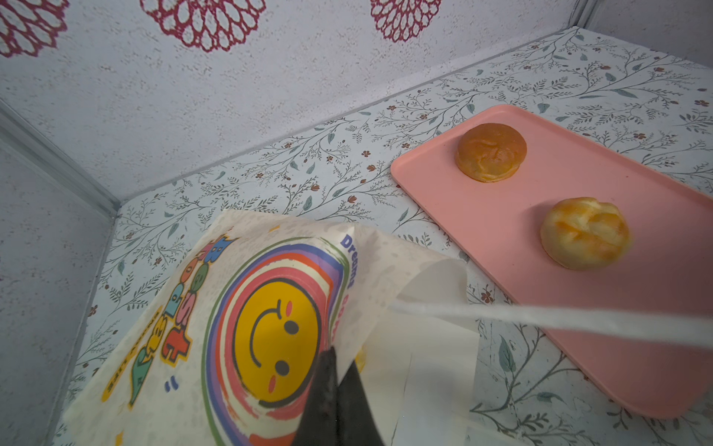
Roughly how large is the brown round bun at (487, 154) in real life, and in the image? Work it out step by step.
Real size ~ 8.9 cm
Opposite edges: (472, 177), (508, 126)
Size in the image = sqrt((508 - 472)**2 + (177 - 126)**2) = 62 px
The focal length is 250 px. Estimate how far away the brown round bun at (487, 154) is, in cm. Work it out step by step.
Depth = focal length * real size / size in the image = 250 * 8.9 / 62 = 35.9 cm
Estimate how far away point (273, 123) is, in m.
0.570
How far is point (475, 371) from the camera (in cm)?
25.2
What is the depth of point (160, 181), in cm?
56.2
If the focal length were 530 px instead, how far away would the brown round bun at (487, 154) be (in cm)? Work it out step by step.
Depth = focal length * real size / size in the image = 530 * 8.9 / 62 = 76.1 cm
